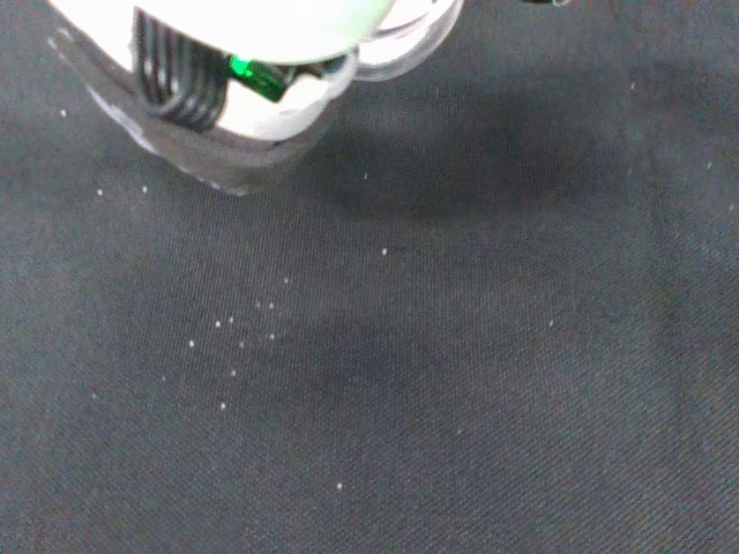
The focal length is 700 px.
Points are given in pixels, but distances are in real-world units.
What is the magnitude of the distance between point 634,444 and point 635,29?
0.347ft

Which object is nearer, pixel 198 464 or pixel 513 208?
pixel 198 464

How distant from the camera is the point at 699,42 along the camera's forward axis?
0.567ft

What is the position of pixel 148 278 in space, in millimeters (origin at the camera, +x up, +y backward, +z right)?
(0, -149, -47)

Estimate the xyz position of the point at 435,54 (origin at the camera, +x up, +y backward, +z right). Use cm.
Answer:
(5.5, -17.5, 1.6)

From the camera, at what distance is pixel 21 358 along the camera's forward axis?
141mm

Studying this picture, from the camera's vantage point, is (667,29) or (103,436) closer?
(103,436)

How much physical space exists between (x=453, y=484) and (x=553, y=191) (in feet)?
0.221

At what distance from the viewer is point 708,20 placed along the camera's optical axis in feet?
0.578

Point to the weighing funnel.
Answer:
(404, 52)

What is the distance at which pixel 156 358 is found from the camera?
14.0 cm

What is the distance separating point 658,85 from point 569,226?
0.152ft

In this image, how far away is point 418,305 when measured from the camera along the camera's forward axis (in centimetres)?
14.2

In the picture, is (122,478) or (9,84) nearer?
(122,478)

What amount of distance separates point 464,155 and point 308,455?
75 mm

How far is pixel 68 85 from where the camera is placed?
17.7cm

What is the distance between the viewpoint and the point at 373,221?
0.500ft

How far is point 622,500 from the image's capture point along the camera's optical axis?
0.122m
